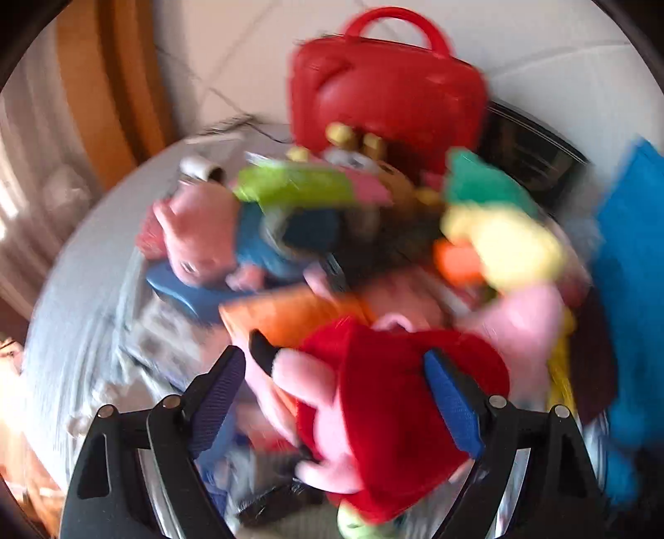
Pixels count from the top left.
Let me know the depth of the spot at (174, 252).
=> 218 mm
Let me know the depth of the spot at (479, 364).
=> 106 mm
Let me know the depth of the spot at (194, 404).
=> 65 mm
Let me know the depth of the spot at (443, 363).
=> 91 mm
